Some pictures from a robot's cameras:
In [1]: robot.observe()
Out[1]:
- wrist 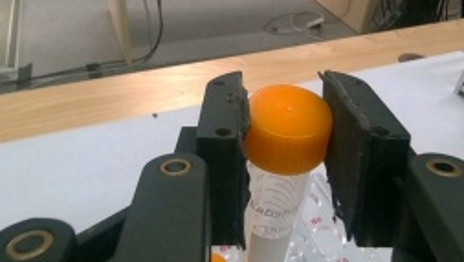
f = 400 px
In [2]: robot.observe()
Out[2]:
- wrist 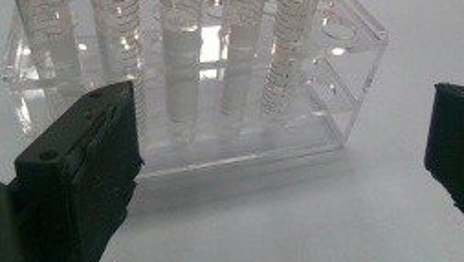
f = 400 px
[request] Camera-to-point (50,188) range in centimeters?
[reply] Approx. 6 centimeters
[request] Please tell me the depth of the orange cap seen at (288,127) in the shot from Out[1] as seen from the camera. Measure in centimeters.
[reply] Approx. 10 centimeters
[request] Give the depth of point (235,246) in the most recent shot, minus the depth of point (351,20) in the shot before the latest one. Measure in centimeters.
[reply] -180 centimeters
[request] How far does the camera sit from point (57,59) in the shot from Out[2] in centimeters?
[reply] Approx. 14 centimeters
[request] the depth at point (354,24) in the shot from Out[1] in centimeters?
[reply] Approx. 195 centimeters
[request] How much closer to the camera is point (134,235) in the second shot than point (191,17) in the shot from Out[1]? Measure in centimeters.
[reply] 188 centimeters
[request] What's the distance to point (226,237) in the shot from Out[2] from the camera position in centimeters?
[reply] Approx. 18 centimeters
